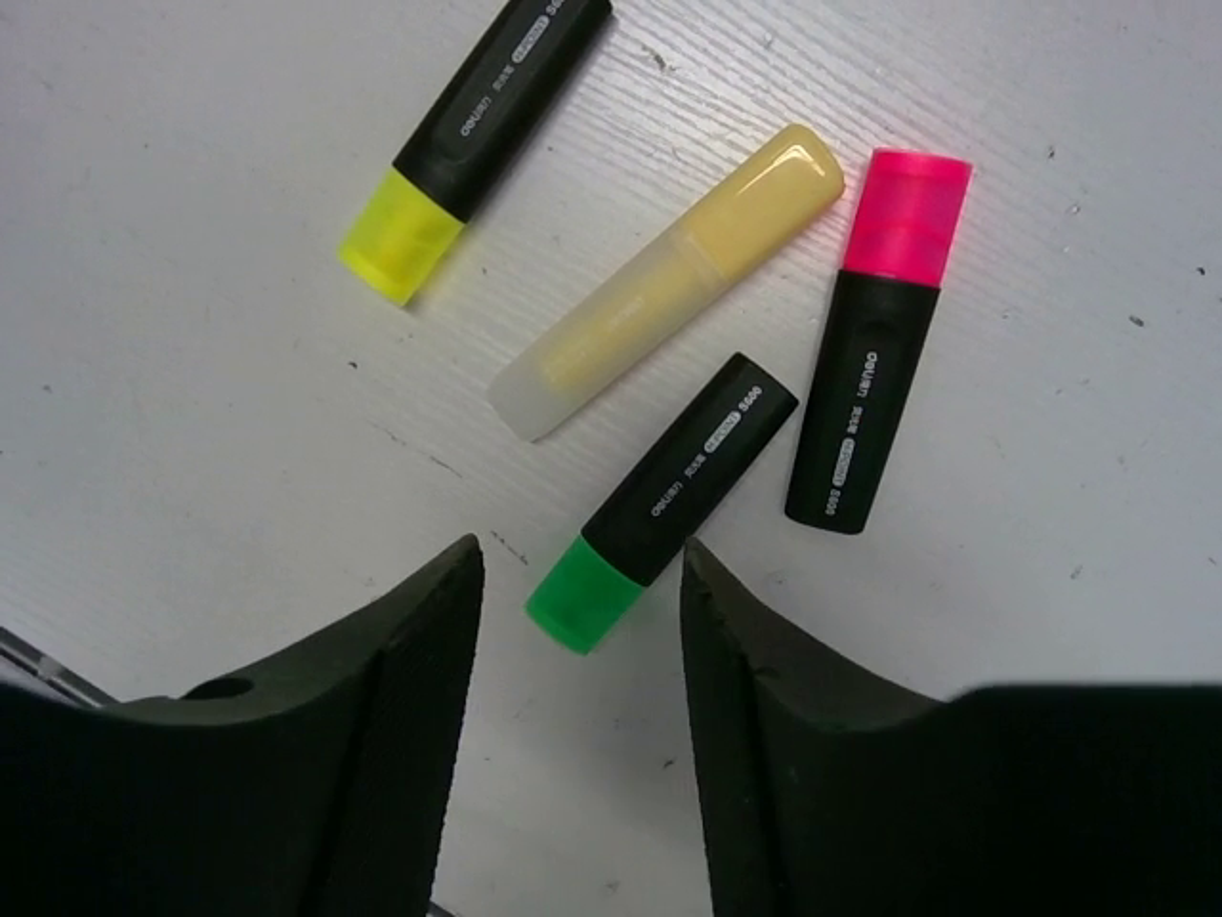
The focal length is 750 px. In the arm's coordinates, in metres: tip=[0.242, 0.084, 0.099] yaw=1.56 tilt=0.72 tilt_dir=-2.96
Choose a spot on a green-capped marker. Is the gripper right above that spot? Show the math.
Green-capped marker: at (667, 501)
Going straight down, the gripper lands at: (633, 480)
Offset right in the image ≈ 0.010 m
Offset up in the image ≈ -0.006 m
Image right, in the arm's axes = (cos(yaw), sin(yaw)) = (cos(1.56), sin(1.56)) = (0.011, 1.000)
Image up, in the arm's axes = (-sin(yaw), cos(yaw)) = (-1.000, 0.011)
Move = offset right · image right + offset up · image up = 0.010 · (0.011, 1.000) + (-0.006) · (-1.000, 0.011) = (0.006, 0.010) m
Target = tip + move = (0.242, 0.084) + (0.006, 0.010) = (0.248, 0.094) m
Length of the move = √(0.006² + 0.010²) = 0.012 m
Lined up (within 0.02 m)? 0.012 < 0.02, so yes
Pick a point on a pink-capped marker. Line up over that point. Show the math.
Pink-capped marker: at (877, 339)
Going straight down, the gripper lands at: (633, 480)
Offset right in the image ≈ 0.067 m
Offset up in the image ≈ 0.042 m
Image right, in the arm's axes = (cos(yaw), sin(yaw)) = (cos(1.56), sin(1.56)) = (0.011, 1.000)
Image up, in the arm's axes = (-sin(yaw), cos(yaw)) = (-1.000, 0.011)
Move = offset right · image right + offset up · image up = 0.067 · (0.011, 1.000) + 0.042 · (-1.000, 0.011) = (-0.041, 0.067) m
Target = tip + move = (0.242, 0.084) + (-0.041, 0.067) = (0.201, 0.151) m
Length of the move = √((-0.041)² + 0.067²) = 0.079 m
Lined up already (within 0.02 m)? 0.079 ≥ 0.02, so no
